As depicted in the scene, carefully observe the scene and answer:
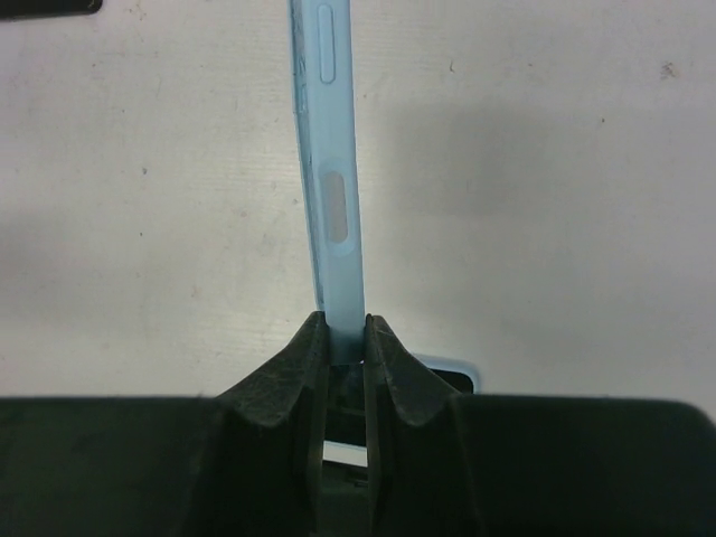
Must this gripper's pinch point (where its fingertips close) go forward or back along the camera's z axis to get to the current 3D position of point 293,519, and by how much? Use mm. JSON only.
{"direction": "back", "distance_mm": 76}

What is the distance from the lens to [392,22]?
0.321 meters

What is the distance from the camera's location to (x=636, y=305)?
0.310 meters

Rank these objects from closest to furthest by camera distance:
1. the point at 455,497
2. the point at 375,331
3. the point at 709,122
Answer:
the point at 455,497 < the point at 375,331 < the point at 709,122

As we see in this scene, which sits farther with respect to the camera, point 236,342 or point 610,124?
point 236,342

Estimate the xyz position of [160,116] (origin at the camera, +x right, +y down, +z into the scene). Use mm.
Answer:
(-159, -122, 356)

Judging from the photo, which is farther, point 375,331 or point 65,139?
point 65,139

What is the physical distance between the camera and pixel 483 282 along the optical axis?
0.326 m

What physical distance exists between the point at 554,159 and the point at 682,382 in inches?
7.20

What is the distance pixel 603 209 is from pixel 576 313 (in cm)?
7.6

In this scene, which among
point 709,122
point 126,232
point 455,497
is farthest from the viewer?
point 126,232

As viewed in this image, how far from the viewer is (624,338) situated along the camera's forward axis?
31.3 centimetres

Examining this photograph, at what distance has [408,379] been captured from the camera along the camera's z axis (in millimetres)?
88

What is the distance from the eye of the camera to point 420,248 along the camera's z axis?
0.331 meters

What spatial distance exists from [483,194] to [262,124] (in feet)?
0.582

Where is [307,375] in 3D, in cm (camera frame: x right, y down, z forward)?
(-1.0, 2.2, 9.0)

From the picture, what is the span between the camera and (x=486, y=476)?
3.1cm

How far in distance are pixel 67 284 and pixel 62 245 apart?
0.113 feet

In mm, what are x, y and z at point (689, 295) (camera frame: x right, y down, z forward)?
(234, 20, 304)

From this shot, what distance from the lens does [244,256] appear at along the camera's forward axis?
354 millimetres

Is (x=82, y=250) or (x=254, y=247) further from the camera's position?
(x=82, y=250)

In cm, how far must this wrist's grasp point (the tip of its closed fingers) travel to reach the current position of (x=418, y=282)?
19.1

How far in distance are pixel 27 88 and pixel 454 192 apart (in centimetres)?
37.1

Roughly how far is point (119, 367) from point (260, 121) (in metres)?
0.244

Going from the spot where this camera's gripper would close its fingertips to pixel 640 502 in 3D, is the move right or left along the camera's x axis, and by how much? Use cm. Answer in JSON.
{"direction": "right", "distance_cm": 2.2}

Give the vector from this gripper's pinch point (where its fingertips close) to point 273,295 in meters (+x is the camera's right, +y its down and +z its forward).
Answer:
(-0.063, 0.004, 0.204)

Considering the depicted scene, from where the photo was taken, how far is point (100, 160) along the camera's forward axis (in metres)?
0.368
